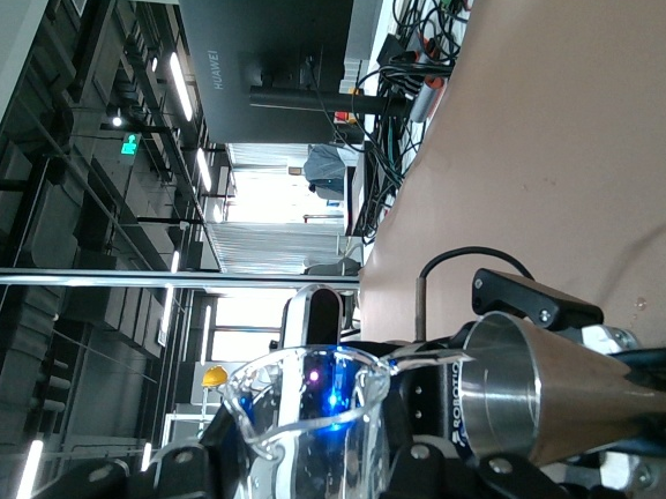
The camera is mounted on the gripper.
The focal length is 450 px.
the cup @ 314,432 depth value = 5.1 in.
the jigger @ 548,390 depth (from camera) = 4.8 in.
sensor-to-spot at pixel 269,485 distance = 5.2 in.
